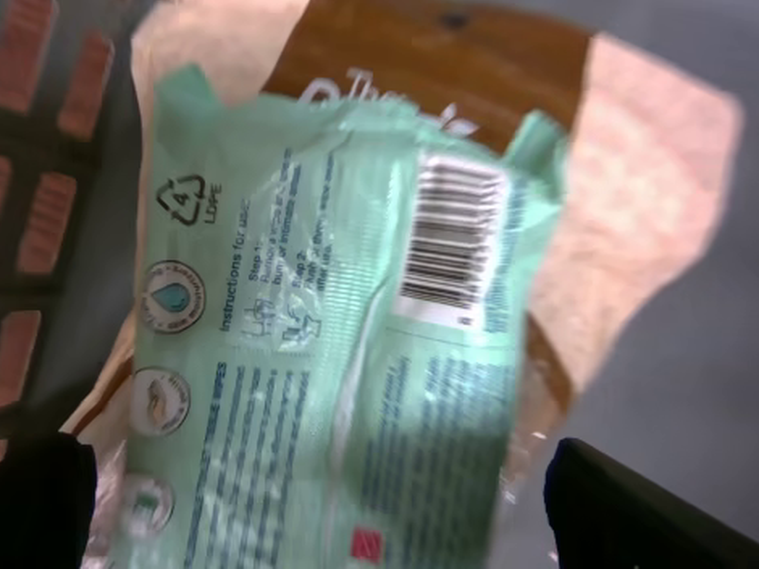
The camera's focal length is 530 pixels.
(1) Given the gripper's current pointing direction, how far ahead of the fingertips is the green packet at column 349, row 230 (mm)? Tell me briefly.
Solution: Around 18mm forward.
(2) Is the gripper pointing at the green packet at column 349, row 230 tightly enough, meaning within 20mm? Reply YES or NO.
Solution: NO
